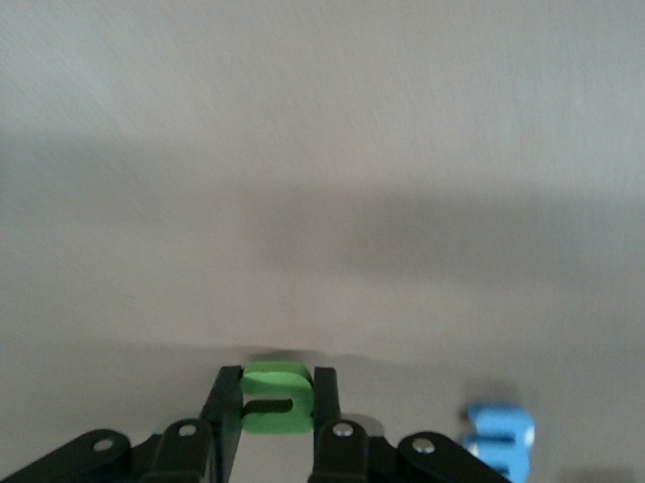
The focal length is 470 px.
[request] Tell me how far into the scene the point at (35, 227) sits, measured from the camera. Roughly is fine.
[reply] around 157mm
[request] How far off is the point at (615, 118) from whoever took this picture? Roughly is fine.
[reply] around 164mm
[request] How far back from the point at (325, 458) is the point at (602, 383) along the optical axis? Roughly is fine.
[reply] around 80mm
[request] how far is the point at (632, 251) from the green letter at pixel (301, 401) in real life
Roughly is fine.
[reply] around 132mm
[request] I'd like the distance from the camera to the green letter at pixel (301, 401). Roughly is fine.
[reply] around 160mm
[request] Is it more than 88mm from the camera to the point at (472, 7)? (yes/no)
[reply] yes
[request] What's the depth to the point at (632, 251)? Roughly is fine.
[reply] around 175mm
[request] What's the depth to the point at (590, 217)? Roughly is fine.
[reply] around 171mm
